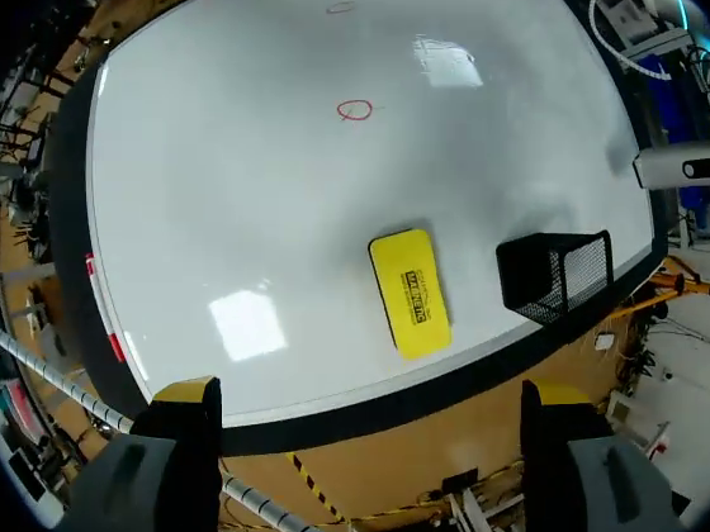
Would the point at x=393, y=41 be more than 12cm from the camera in this shot?

yes

Judging by depth only, is the point at x=360, y=450 nearer to the viewer than the point at x=374, y=247?

no

Camera distance of the point at x=512, y=185, in cm?

I'd estimate 23.8cm.

Say whether the point at x=410, y=207 is located less than 18cm from the camera that shot this.

no

distance camera the point at x=370, y=204
(Unit: cm)

About 23.3cm from the camera.

